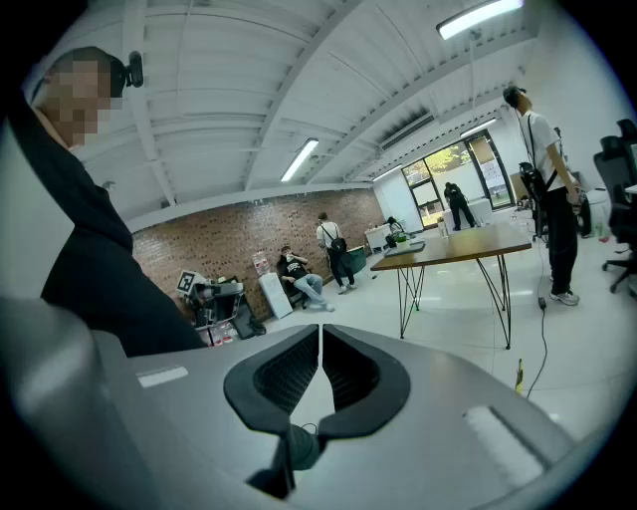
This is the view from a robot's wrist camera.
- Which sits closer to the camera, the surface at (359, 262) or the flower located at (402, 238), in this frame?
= flower located at (402, 238)
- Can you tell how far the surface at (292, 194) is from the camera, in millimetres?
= 3776
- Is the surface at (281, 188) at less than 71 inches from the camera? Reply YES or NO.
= NO
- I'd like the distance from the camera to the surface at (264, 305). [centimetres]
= 288.0
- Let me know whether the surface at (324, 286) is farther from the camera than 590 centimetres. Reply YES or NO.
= NO
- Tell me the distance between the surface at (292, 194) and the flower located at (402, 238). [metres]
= 3.281
